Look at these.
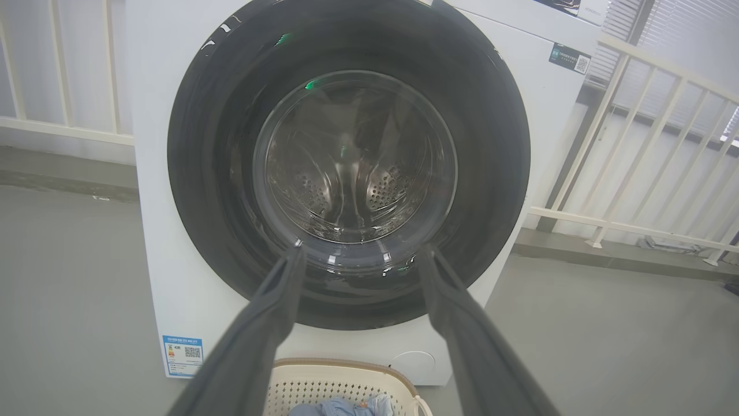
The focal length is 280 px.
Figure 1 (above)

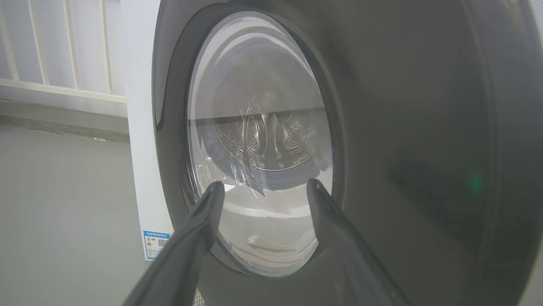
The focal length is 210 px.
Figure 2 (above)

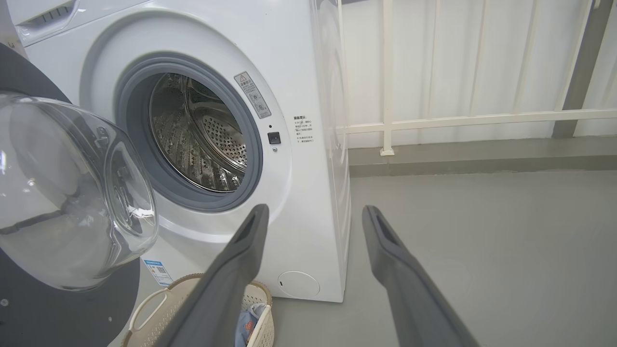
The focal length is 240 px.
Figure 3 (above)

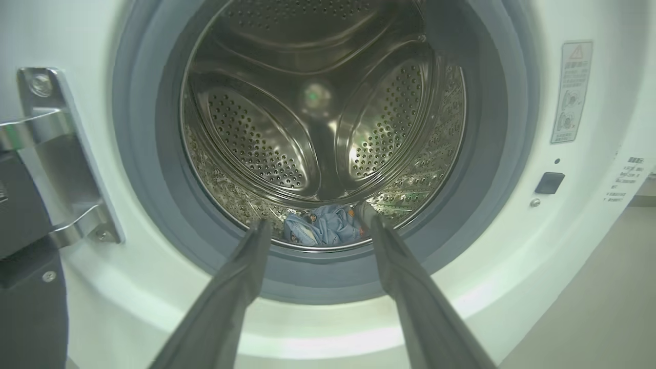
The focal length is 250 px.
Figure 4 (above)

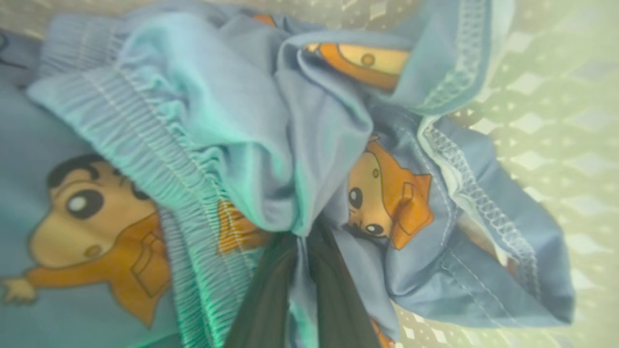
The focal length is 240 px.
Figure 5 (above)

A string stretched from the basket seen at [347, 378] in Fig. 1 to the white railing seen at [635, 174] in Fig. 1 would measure 187.0 cm.
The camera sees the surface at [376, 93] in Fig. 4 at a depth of 52.1 cm.
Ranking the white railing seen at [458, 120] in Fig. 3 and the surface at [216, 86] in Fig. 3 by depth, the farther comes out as the white railing seen at [458, 120] in Fig. 3.
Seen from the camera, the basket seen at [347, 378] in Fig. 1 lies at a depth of 52.6 cm.
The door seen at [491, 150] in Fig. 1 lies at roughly 38.7 cm from the camera.
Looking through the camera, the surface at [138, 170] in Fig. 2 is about 45.9 cm away.
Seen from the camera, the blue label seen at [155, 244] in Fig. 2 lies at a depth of 55.7 cm.
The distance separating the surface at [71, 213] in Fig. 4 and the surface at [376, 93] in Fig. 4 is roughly 50.4 cm.
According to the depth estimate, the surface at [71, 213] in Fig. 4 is 18.3 cm from the camera.
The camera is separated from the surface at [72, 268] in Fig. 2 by 54.7 cm.
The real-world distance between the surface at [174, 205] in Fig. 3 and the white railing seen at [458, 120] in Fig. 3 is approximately 131.7 cm.
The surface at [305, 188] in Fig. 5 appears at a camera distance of 7.8 cm.
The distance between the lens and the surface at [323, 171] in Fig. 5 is 8.0 cm.
